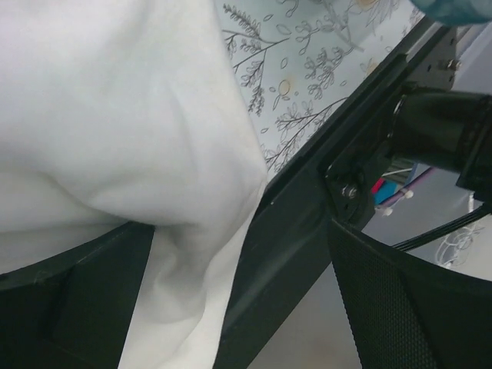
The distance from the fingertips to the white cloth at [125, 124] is 6.8 cm.
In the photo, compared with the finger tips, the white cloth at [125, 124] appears higher.
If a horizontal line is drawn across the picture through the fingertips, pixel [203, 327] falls below it.
